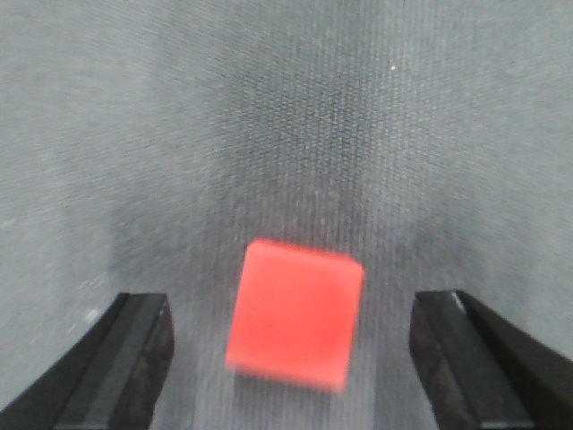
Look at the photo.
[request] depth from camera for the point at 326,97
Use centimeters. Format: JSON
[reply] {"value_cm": 16.4}
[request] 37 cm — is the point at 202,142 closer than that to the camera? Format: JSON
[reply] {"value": true}
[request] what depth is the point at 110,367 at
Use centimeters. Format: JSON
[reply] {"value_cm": 8.4}
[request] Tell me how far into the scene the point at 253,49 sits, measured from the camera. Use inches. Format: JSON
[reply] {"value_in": 6.5}
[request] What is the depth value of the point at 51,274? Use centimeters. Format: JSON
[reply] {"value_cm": 16.2}
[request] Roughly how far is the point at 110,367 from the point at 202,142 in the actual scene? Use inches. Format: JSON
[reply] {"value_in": 3.7}
